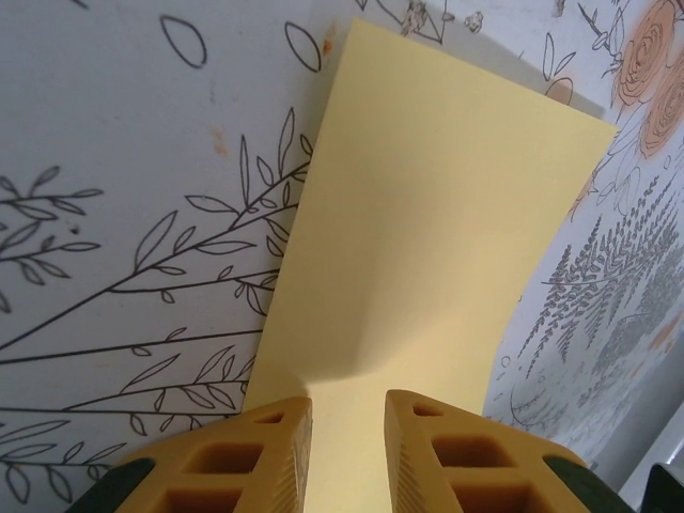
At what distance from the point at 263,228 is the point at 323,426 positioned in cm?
5.7

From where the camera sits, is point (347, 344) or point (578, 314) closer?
point (347, 344)

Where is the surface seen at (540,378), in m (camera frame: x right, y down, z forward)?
(0.098, 0.059, 0.201)

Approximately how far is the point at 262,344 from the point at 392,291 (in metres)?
0.03

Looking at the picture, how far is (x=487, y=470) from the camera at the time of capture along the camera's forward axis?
0.06 m

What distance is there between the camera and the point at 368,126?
0.219 feet

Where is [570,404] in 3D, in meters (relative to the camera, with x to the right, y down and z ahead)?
(0.153, 0.097, 0.274)

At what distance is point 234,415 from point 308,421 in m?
0.02

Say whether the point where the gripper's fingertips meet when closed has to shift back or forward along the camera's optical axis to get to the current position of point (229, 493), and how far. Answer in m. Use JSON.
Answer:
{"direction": "back", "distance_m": 0.036}

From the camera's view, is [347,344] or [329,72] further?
[347,344]

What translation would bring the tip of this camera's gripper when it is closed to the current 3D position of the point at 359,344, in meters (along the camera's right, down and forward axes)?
(0.003, -0.016, -0.001)

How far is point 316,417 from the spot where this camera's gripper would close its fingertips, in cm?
0.7

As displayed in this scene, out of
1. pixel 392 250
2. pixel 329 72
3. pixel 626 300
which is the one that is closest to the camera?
pixel 329 72

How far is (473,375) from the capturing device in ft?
0.47

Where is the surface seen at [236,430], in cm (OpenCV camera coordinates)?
(-1.8, 3.0, 7.4)

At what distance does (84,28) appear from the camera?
1.61 inches

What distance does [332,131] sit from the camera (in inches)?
2.51

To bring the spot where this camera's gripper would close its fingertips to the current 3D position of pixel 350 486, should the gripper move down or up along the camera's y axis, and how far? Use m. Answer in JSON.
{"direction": "down", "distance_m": 0.033}

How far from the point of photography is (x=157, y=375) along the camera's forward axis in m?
0.07

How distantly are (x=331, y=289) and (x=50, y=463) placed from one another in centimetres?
5.1

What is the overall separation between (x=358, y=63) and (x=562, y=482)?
0.07 meters

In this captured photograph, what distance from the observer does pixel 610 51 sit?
0.339 feet

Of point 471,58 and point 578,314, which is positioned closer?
point 471,58

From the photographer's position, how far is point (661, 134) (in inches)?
5.93

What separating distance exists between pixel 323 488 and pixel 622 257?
6.68 inches

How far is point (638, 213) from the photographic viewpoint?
17.7 centimetres

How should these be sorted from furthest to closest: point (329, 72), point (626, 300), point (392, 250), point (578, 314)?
point (626, 300) → point (578, 314) → point (392, 250) → point (329, 72)
